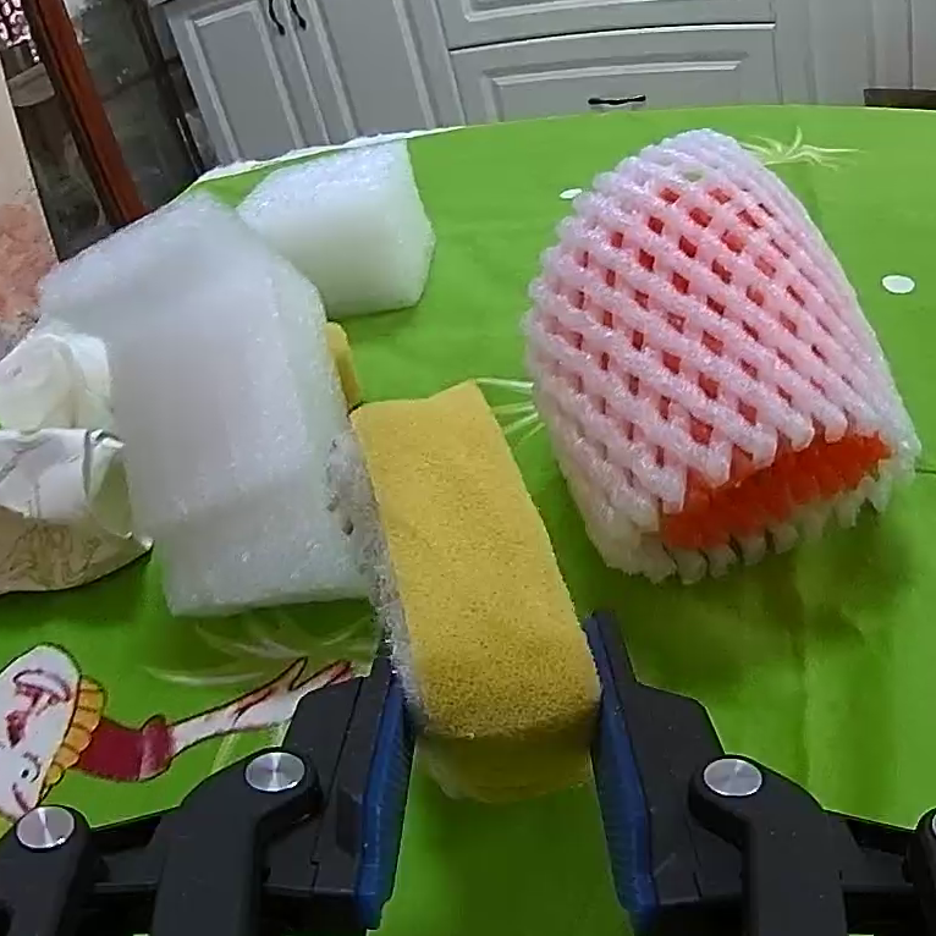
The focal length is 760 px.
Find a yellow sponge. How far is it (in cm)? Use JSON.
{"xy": [464, 571], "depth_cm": 10.4}
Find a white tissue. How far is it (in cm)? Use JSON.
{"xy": [49, 375], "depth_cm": 22.2}
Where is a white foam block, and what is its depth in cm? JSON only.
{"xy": [232, 424], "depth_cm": 16.1}
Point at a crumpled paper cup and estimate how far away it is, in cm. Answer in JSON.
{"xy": [25, 510], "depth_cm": 18.6}
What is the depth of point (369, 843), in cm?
7.1
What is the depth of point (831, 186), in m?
0.295
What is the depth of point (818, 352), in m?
0.143
